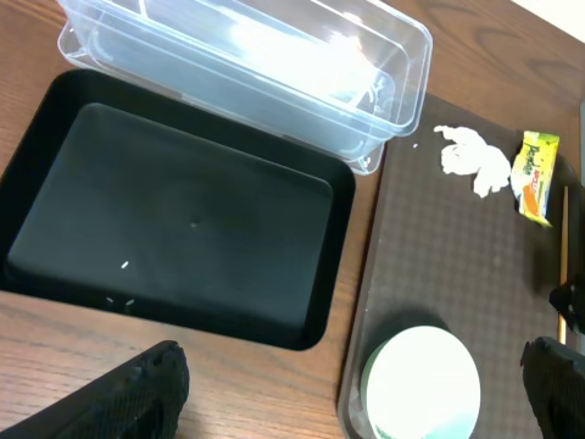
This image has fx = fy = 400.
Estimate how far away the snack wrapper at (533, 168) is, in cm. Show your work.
True span ~ 11.6 cm
Edges: (528, 218), (537, 133)
Span in pixels = sqrt((537 - 528)**2 + (218 - 133)**2) = 85 px
Depth = focal length * true span / span in pixels = 400 * 11.6 / 85 = 54.6 cm
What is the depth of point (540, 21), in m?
0.63
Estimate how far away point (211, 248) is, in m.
0.37
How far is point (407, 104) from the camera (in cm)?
38.3
